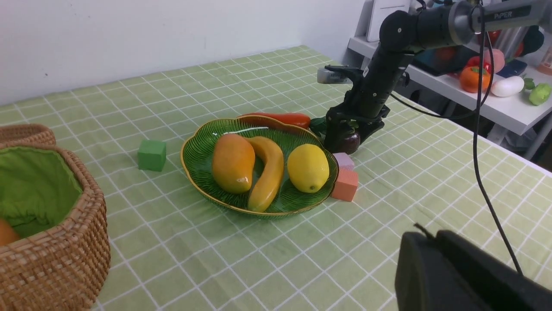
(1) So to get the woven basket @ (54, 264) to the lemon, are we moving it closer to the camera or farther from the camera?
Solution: farther
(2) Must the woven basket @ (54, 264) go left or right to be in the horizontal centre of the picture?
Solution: right
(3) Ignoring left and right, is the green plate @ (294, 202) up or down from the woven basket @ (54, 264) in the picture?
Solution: up
